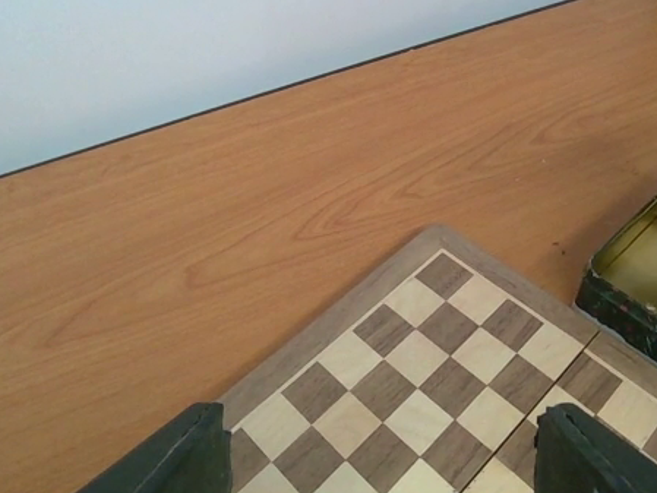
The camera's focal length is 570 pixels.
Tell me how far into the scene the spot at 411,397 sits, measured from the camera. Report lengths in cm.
Close to 35 cm.
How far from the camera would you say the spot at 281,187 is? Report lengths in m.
The spot at 281,187 sits about 0.51 m away.
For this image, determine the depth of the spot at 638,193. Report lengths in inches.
Its depth is about 18 in.
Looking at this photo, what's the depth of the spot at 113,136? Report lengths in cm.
Estimated at 59 cm.
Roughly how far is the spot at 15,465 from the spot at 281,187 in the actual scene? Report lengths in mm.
278 mm or so.
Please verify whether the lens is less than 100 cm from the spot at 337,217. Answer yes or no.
Yes.
